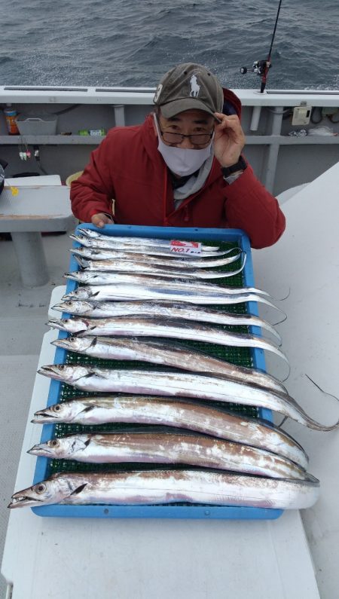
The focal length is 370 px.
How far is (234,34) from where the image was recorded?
14102mm

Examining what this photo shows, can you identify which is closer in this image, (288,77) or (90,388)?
(90,388)

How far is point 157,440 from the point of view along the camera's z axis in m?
1.51

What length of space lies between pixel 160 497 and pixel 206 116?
1.90 meters

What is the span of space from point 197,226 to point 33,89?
11.8 feet

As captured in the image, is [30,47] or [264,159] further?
[30,47]

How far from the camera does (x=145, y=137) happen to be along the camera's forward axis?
253 centimetres

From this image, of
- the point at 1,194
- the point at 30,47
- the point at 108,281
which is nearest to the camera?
the point at 108,281

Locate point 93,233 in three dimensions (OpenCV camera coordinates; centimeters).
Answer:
(-49, -43, 241)

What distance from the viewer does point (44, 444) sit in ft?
4.79

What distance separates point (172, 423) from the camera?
158 cm

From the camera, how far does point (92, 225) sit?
248cm

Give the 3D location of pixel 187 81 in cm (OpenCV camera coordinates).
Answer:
(10, -121, 206)

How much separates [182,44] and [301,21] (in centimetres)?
641

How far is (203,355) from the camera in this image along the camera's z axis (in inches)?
71.4

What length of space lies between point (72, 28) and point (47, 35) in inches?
67.3

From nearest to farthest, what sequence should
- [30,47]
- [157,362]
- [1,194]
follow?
1. [157,362]
2. [1,194]
3. [30,47]

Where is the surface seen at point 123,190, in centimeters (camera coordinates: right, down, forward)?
(-34, -80, 272)

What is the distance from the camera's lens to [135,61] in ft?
40.8

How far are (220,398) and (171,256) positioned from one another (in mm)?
1048

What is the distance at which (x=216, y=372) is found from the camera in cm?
176

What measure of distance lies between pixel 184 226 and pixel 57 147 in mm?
3431
